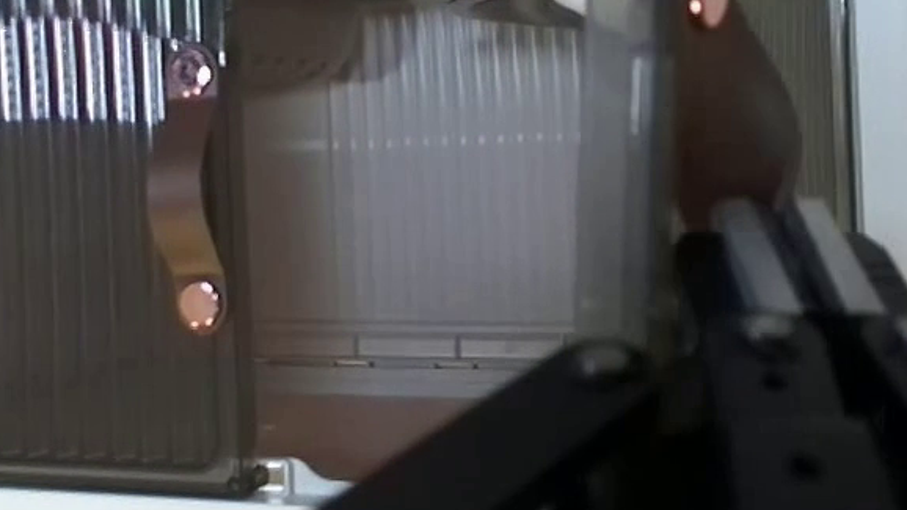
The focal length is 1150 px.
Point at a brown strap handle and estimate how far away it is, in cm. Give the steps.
Location: (174, 185)
Edge pixels: (179, 44), (189, 330)
Span in the image = √((189 − 179)² + (330 − 44)²) = 286 px
True span ≈ 9.3 cm
Distance from the camera = focal length × true span ÷ span in the image = 1150 × 9.3 ÷ 286 = 37.4 cm
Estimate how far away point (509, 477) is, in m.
0.10
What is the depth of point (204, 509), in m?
0.38
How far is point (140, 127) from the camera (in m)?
0.38
